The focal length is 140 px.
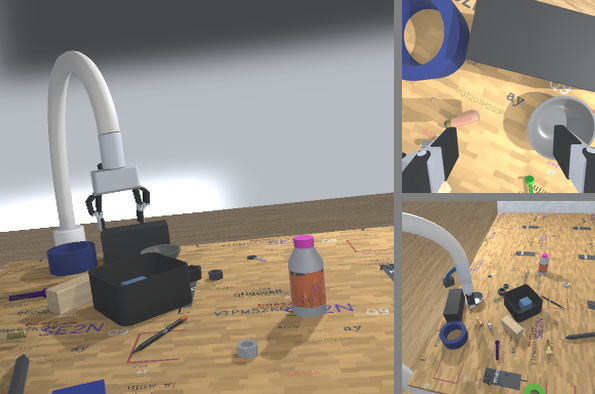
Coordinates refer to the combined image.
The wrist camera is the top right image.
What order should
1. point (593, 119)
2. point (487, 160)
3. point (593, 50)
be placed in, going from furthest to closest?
point (487, 160)
point (593, 119)
point (593, 50)

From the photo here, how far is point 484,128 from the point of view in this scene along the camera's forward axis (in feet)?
0.718

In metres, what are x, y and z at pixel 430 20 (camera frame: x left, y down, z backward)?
(0.091, -0.103, -0.194)

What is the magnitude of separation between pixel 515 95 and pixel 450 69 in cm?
9.5

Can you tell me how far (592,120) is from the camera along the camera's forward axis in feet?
0.598

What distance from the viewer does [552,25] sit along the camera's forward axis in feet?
0.407

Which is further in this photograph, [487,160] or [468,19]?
[487,160]

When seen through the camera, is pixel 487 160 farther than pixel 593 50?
Yes

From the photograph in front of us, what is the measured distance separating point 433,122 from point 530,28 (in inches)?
7.39

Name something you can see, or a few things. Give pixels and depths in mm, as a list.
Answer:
- battery (462, 120): 203 mm
- block (552, 45): 127 mm
- bowl (559, 115): 206 mm
- bolt (530, 182): 216 mm

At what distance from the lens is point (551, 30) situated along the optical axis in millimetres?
125

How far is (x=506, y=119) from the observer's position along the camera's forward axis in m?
0.215

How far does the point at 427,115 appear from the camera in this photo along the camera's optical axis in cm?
21.9

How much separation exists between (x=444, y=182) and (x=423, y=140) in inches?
2.97

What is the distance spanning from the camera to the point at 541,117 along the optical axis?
208mm

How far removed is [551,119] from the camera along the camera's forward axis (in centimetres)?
20.8

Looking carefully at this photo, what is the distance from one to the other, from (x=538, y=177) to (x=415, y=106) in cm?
22.3

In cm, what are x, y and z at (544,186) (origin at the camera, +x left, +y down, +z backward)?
(-7.5, 14.7, -23.3)
